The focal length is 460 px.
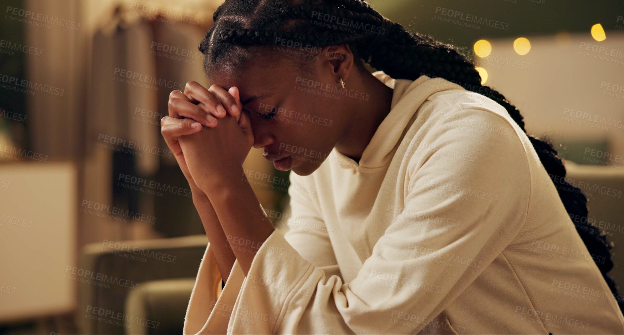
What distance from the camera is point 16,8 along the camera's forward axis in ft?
6.25

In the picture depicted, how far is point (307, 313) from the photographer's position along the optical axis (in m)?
0.72

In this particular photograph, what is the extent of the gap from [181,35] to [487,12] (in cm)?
136

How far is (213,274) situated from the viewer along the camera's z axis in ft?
3.14

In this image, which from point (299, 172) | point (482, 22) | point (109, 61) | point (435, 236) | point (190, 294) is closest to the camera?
point (435, 236)

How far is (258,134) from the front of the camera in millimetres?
895

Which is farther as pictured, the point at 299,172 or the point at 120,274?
the point at 120,274

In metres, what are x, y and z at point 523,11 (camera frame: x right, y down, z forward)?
(0.74, -0.55, 1.62)

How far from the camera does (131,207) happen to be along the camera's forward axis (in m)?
2.17

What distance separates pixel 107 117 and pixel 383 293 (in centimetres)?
180

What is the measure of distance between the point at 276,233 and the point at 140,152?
1.57 m

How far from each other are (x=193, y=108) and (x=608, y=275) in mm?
1084

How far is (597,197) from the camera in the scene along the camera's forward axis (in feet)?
3.95

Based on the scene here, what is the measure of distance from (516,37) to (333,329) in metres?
1.49

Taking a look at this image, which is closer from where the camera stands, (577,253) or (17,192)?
(577,253)

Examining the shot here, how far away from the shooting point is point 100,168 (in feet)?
6.97

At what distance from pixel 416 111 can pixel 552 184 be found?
0.28 m

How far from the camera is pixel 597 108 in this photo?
1765 mm

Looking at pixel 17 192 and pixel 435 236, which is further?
pixel 17 192

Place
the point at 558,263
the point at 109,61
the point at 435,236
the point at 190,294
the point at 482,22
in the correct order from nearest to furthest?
1. the point at 435,236
2. the point at 558,263
3. the point at 190,294
4. the point at 482,22
5. the point at 109,61

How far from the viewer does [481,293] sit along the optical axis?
2.63 feet

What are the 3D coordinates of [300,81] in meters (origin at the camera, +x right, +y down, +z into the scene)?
(-0.02, -0.16, 0.85)

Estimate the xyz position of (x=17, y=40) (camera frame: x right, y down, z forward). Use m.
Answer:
(-1.22, -0.53, 1.92)
